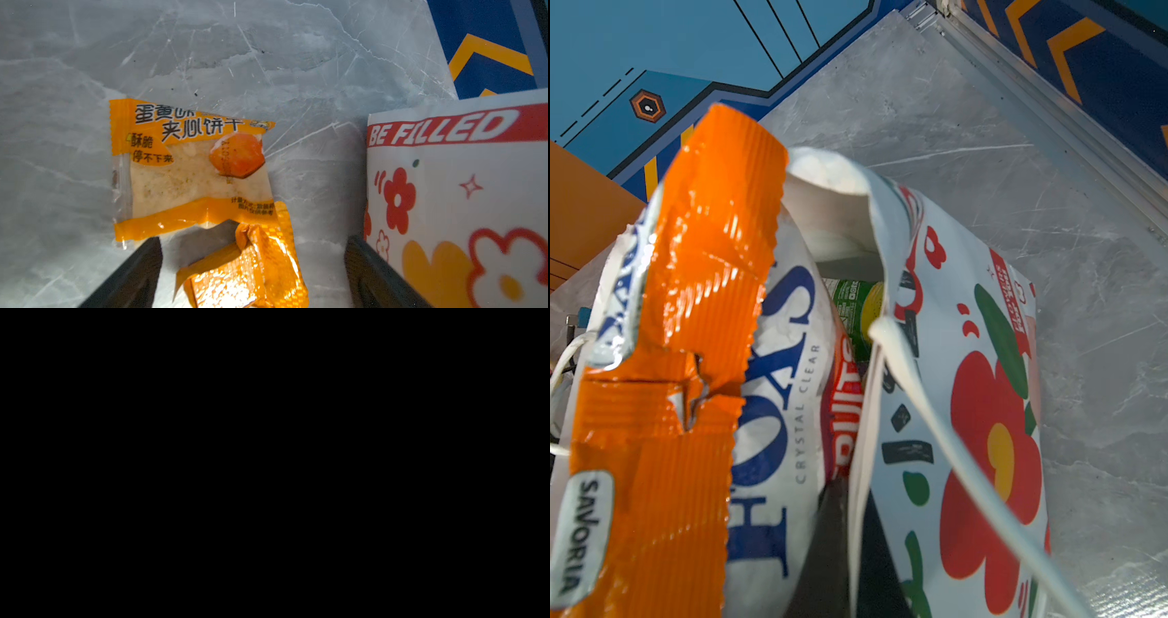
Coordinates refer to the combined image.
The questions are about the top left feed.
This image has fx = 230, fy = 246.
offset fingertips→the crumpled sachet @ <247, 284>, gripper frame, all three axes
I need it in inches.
0.2 left, 2.3 down, 0.8 forward
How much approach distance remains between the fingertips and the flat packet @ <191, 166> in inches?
1.7
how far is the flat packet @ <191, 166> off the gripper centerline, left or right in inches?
1.4 left
